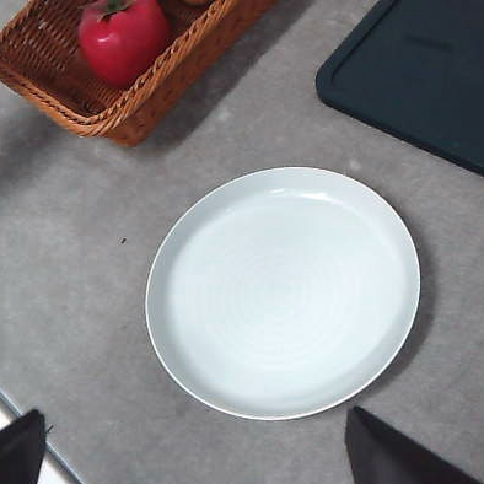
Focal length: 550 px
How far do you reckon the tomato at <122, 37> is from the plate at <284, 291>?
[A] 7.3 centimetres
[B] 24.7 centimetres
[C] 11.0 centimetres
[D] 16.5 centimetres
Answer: [B] 24.7 centimetres
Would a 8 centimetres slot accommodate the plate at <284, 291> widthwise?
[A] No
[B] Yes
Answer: [A] No
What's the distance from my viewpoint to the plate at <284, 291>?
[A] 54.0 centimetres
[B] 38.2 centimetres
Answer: [B] 38.2 centimetres
